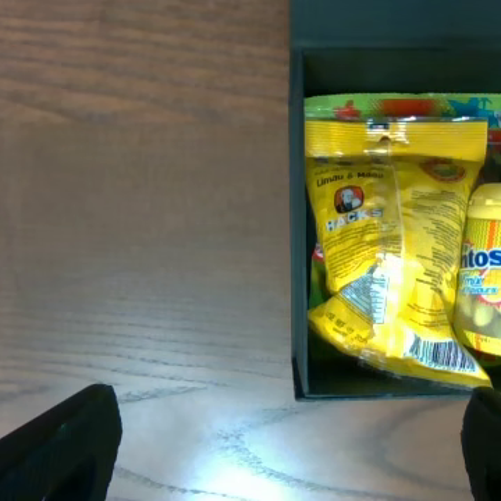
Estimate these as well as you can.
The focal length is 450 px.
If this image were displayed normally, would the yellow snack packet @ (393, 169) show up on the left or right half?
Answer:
right
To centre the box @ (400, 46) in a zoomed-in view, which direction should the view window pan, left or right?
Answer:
right
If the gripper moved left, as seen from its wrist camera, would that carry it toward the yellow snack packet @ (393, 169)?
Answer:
no
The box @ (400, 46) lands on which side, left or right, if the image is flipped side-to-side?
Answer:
left
